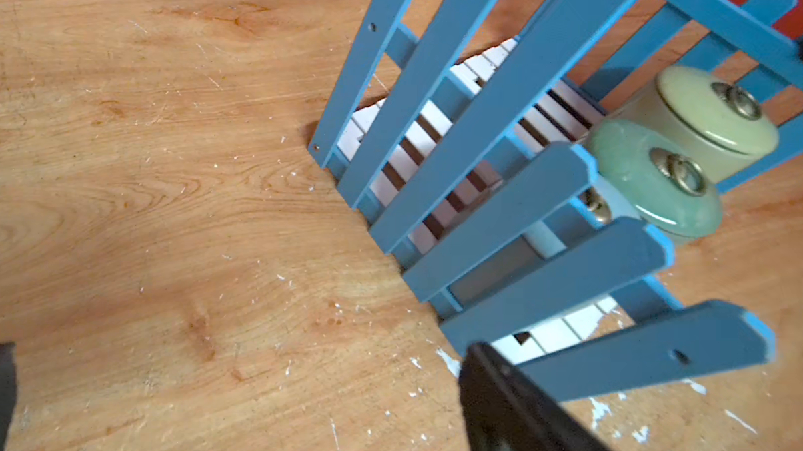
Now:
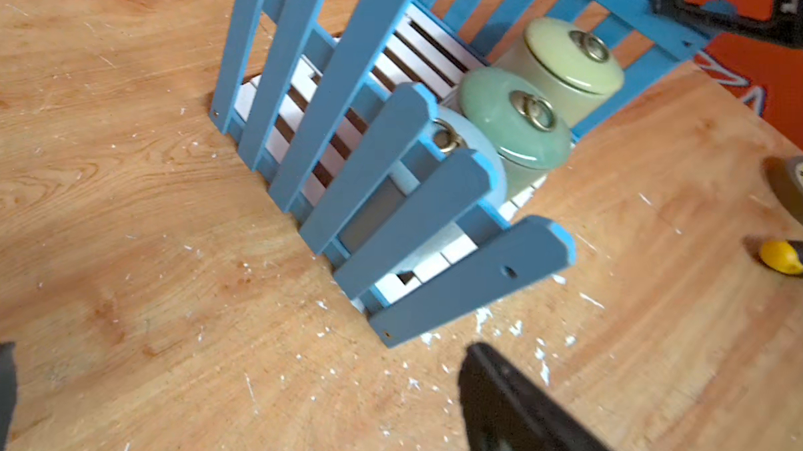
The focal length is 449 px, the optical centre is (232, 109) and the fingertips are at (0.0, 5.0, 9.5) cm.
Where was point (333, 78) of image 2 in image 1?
[466, 128]
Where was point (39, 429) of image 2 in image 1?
[130, 429]
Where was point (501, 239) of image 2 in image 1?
[671, 319]
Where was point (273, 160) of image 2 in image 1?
[378, 201]
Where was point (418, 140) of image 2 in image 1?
[569, 203]
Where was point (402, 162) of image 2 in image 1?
[545, 223]
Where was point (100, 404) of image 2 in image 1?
[188, 418]
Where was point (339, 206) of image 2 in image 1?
[455, 258]
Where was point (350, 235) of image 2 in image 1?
[463, 289]
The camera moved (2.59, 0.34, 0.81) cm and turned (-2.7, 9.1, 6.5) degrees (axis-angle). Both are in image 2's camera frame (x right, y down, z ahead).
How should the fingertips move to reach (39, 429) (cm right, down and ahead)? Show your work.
In image 1: (130, 429)
Lens distortion: small
Without the rotation = (130, 429) rotated by (2.7, -9.1, -6.5) degrees = (94, 424)
Disparity in x = 94 - 39 = 55 px
Pixels from centre = 94 - 232 = -138 px
Depth = (focal length * move right - pixels from centre * move ahead) / disparity = (449 * 2.59 - (-138) * 0.81) / 55 = (1162.91 - (-111.78)) / 55 = 1274.69 / 55 = 23.2 cm
Right of the camera ≈ -10.0 cm
Down from the camera ≈ 15.6 cm
Offset = (right, down, depth) - fingertips = (-10.0, 15.6, 23.2) - (0.0, 5.0, 9.5) = (-10.0, 10.6, 13.7) cm
Between the fingers? no
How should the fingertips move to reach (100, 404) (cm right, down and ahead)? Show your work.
In image 1: (188, 418)
Lens distortion: small
Without the rotation = (188, 418) rotated by (2.7, -9.1, -6.5) degrees = (151, 401)
Disparity in x = 151 - 100 = 51 px
Pixels from centre = 151 - 232 = -81 px
Depth = (focal length * move right - pixels from centre * move ahead) / disparity = (449 * 2.59 - (-81) * 0.81) / 51 = (1162.91 - (-65.61)) / 51 = 1228.52 / 51 = 24.1 cm
Right of the camera ≈ -7.1 cm
Down from the camera ≈ 14.9 cm
Offset = (right, down, depth) - fingertips = (-7.1, 14.9, 24.1) - (0.0, 5.0, 9.5) = (-7.1, 9.9, 14.6) cm
Between the fingers? no
